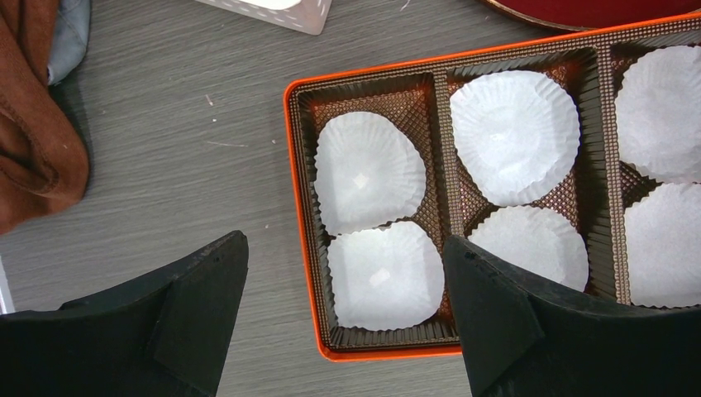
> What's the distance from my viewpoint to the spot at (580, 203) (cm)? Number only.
26.6
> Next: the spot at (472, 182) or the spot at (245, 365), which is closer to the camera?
spot at (472, 182)
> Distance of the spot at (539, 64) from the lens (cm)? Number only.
25.3
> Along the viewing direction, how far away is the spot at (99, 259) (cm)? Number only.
33.2
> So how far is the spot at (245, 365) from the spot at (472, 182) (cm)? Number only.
25.6
